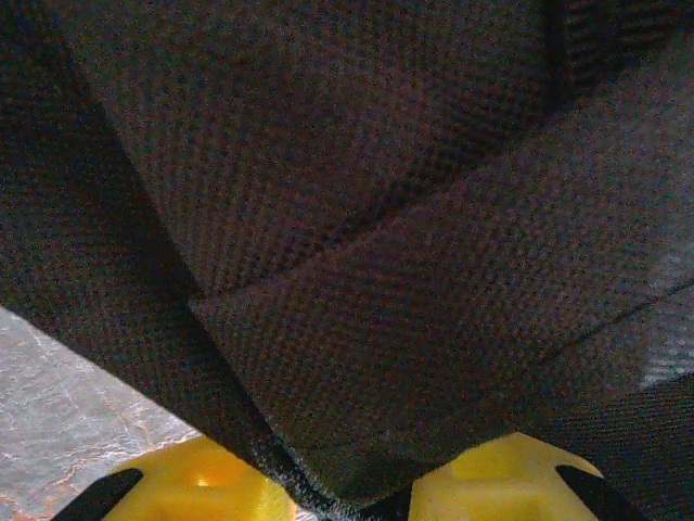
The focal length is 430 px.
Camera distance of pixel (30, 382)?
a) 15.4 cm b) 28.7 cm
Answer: a
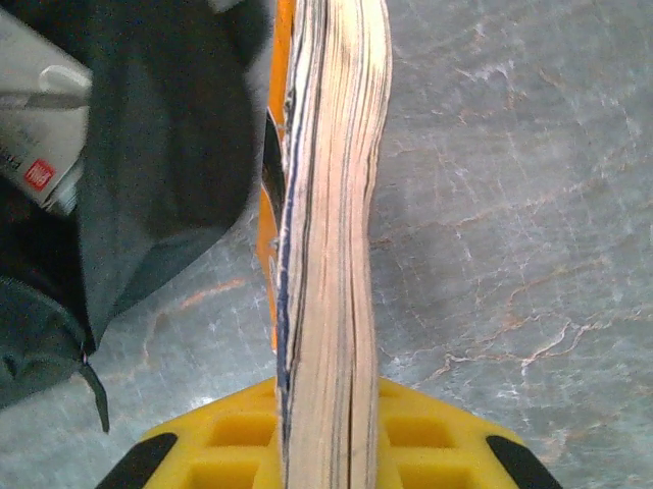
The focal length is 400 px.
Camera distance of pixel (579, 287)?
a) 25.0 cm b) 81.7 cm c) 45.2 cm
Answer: a
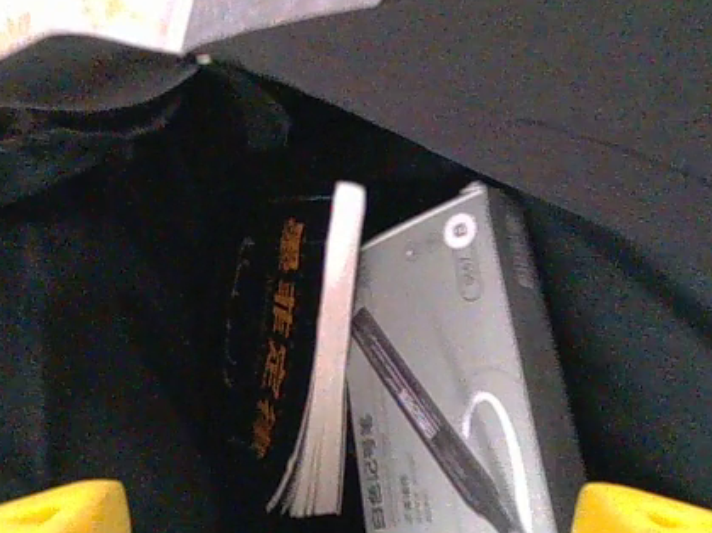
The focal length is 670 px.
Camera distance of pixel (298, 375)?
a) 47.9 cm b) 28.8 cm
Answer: b
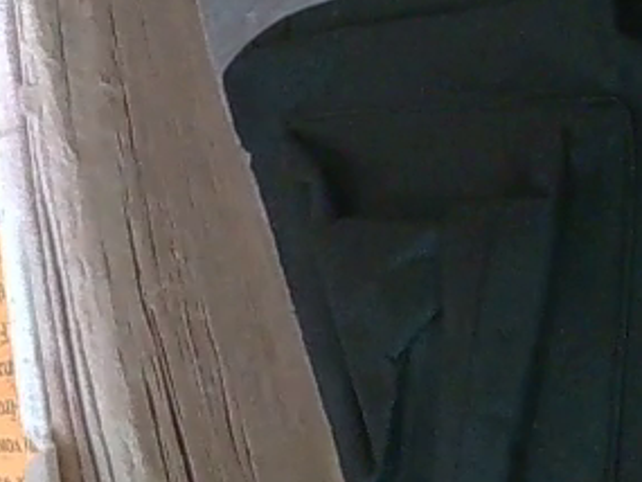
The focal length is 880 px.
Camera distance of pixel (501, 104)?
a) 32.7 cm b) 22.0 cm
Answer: a
